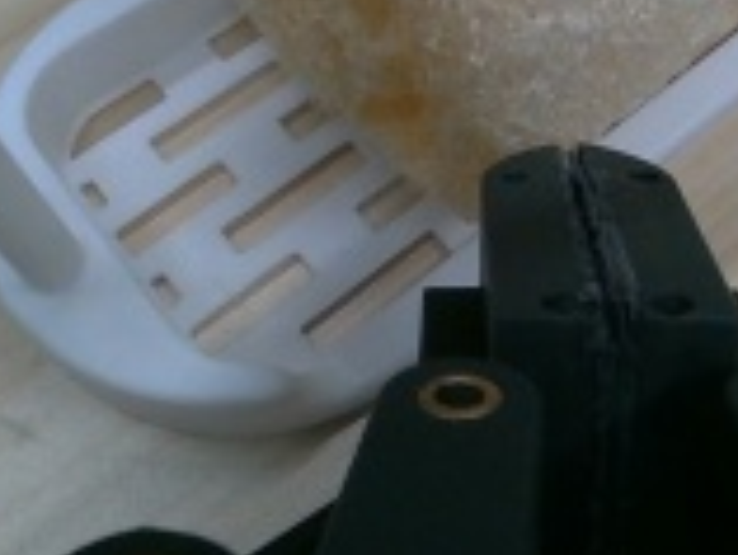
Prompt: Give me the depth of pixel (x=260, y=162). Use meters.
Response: 0.146 m

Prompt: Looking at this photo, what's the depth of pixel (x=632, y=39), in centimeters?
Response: 10.2 cm

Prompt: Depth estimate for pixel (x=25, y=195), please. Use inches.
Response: 4.3 in

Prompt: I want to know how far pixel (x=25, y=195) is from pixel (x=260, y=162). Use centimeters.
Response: 4.2 cm

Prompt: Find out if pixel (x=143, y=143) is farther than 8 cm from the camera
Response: yes

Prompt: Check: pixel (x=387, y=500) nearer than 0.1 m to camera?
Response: yes

